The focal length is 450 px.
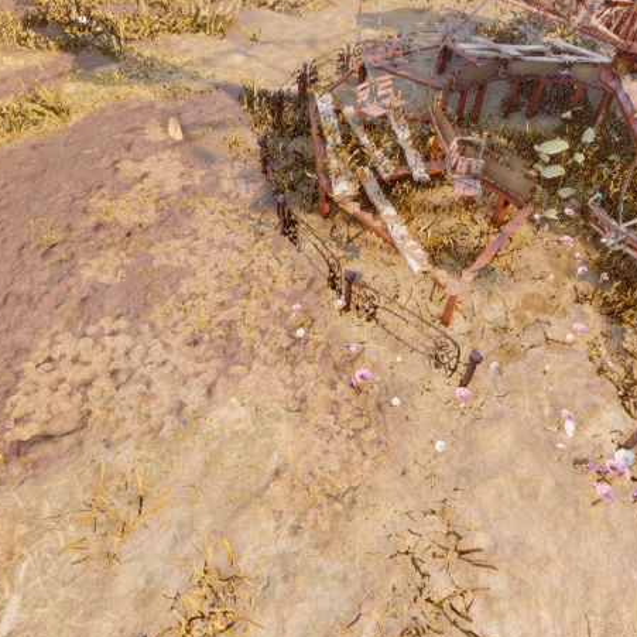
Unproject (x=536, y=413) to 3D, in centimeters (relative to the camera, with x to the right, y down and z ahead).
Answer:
(276, 119, 548)

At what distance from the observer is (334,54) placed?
14.2 metres

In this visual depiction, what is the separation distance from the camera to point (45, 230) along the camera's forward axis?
7.65 m

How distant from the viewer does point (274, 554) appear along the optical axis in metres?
4.68

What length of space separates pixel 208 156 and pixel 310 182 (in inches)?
101

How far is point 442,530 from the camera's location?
182 inches

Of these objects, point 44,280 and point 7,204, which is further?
point 7,204

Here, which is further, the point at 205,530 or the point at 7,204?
the point at 7,204

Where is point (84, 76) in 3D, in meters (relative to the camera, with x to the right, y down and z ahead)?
(-5.87, -6.17, 11.98)

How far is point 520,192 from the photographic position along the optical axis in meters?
7.30

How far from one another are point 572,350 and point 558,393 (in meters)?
0.85

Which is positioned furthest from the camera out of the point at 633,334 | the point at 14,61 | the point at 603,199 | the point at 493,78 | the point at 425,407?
the point at 14,61

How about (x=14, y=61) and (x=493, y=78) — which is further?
(x=14, y=61)

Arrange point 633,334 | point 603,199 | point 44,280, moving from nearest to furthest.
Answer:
point 633,334, point 44,280, point 603,199

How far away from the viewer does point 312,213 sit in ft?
26.8

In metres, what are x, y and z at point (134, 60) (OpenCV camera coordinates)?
(-4.91, -7.07, 12.67)

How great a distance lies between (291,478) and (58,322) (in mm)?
4117

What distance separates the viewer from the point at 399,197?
8.00 meters

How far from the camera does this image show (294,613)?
4.32 meters

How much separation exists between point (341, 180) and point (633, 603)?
21.3 feet

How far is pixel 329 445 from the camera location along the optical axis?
5.19 m

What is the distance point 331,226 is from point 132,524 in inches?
206

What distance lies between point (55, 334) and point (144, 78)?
844 centimetres
